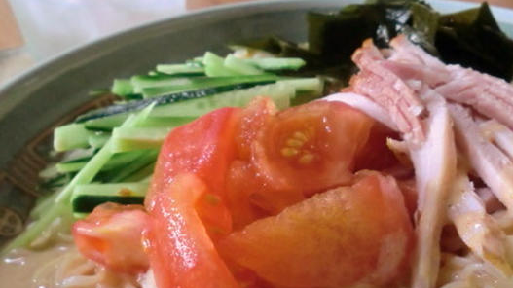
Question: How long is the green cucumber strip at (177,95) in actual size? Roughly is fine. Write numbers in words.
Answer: Six centimetres

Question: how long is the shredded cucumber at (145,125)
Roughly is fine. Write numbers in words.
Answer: Ten centimetres

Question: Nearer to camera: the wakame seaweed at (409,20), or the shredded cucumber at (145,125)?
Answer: The shredded cucumber

